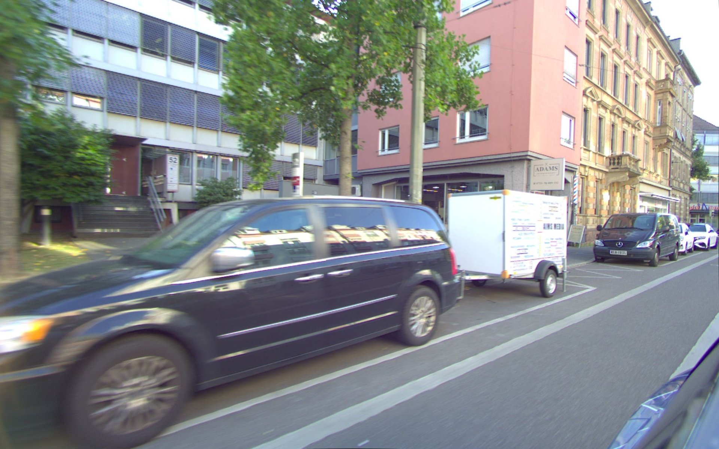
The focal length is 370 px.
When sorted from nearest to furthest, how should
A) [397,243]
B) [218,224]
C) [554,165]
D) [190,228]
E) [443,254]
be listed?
[218,224]
[190,228]
[397,243]
[443,254]
[554,165]

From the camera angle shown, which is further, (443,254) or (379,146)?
(379,146)

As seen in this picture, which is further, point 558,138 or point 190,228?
point 558,138

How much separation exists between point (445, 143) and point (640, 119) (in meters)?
17.6

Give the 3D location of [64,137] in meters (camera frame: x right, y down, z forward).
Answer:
(-8.62, -2.37, 11.06)

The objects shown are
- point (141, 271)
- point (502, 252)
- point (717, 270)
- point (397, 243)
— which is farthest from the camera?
point (717, 270)

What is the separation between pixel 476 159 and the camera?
17417 mm

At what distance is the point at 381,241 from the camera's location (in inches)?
158

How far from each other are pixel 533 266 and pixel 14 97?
9488mm

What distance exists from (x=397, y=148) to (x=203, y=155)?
12144 mm

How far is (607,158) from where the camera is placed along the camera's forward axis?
22.5 m

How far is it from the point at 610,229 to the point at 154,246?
1527cm

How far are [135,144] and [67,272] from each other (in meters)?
19.5

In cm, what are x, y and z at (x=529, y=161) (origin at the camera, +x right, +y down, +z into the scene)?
(754, -243, 1600)

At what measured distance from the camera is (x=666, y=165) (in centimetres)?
3310

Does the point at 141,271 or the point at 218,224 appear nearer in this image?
the point at 141,271

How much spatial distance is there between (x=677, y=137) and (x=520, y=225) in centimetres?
4081

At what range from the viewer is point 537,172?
15.7m

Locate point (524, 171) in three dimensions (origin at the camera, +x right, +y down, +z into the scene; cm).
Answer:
(727, -200, 1591)

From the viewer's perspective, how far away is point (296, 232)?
348 centimetres

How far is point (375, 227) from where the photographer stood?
13.4ft

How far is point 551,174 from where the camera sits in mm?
15252

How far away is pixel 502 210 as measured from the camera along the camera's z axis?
272 inches
